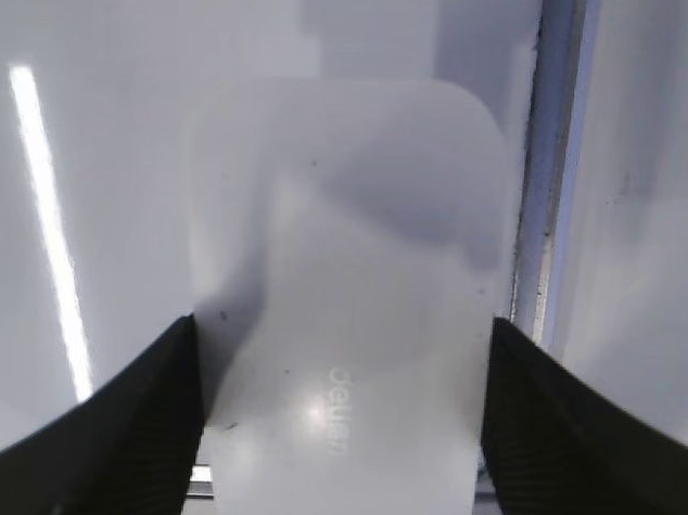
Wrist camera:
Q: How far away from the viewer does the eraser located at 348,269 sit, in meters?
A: 0.105 m
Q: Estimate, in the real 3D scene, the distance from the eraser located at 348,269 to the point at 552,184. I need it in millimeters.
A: 138 mm
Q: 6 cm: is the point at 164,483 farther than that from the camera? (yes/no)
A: yes
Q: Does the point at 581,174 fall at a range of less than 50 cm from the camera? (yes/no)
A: yes
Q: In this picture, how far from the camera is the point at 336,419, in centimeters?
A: 11.5 cm
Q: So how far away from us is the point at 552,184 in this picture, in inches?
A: 8.3 in
